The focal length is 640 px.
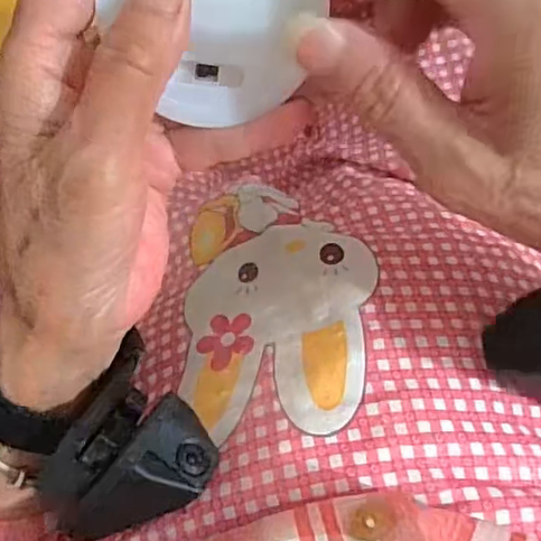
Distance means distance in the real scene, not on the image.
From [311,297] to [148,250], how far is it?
0.247 ft

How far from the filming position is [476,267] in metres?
0.276

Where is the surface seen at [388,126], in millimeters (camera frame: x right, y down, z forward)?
(33, -40, 184)

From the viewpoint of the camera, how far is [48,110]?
0.179m

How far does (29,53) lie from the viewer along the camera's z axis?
0.588 feet

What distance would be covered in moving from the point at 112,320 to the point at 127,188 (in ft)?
0.156

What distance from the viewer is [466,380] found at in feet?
0.785

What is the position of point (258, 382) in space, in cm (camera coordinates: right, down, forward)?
(-0.5, 4.3, 24.4)

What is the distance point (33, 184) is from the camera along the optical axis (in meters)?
0.174

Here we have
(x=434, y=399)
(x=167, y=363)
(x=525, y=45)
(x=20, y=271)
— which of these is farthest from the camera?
(x=167, y=363)

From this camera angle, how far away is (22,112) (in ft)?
0.585

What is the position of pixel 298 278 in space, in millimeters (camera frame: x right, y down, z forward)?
(11, 3, 271)

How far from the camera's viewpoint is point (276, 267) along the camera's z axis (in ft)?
0.923

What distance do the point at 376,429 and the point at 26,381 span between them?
0.390ft

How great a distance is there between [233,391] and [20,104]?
0.420 feet

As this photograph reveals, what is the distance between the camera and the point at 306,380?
237 millimetres

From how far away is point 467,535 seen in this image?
0.637ft

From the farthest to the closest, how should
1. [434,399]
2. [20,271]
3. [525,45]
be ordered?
[434,399] > [20,271] > [525,45]

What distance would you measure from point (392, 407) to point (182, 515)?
0.280ft

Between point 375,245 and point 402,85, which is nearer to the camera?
point 402,85

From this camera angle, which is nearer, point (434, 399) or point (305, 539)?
point (305, 539)

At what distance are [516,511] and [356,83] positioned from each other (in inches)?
5.70

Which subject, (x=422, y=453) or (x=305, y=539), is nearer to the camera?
(x=305, y=539)
